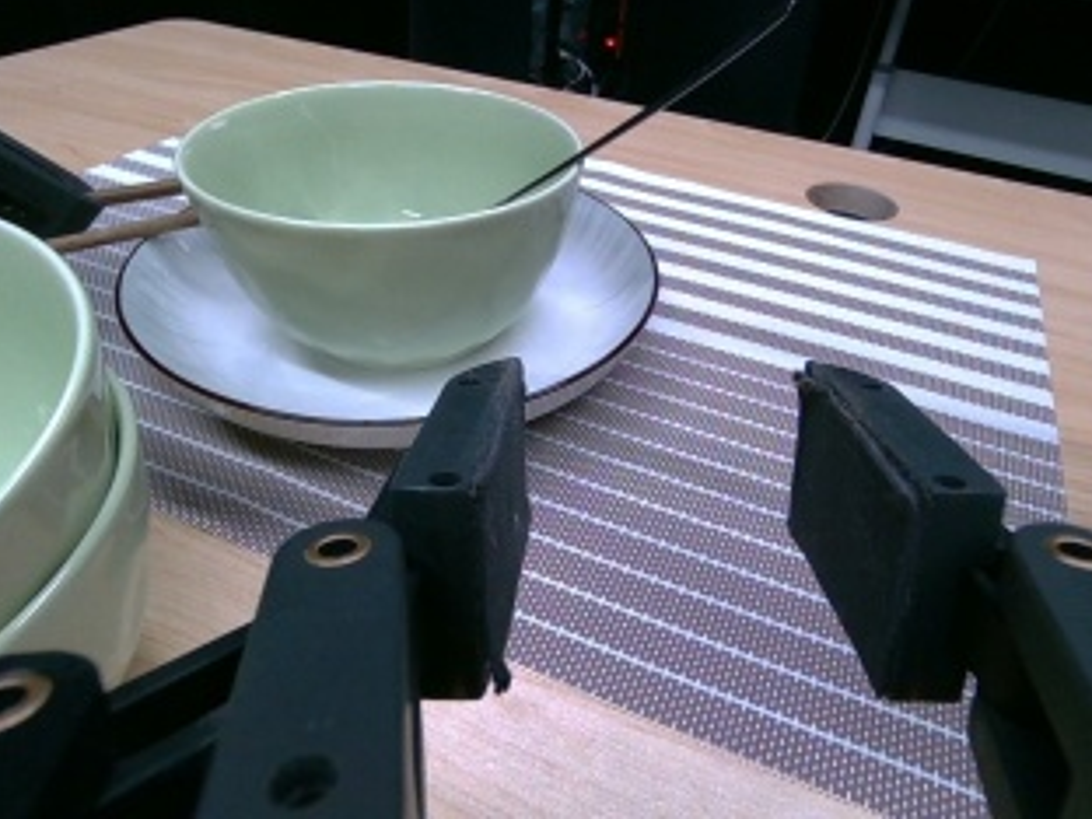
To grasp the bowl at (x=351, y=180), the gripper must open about 0.098 meters.
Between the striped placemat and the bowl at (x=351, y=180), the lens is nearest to the striped placemat.
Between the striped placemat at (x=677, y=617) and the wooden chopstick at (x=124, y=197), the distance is 0.249 meters.
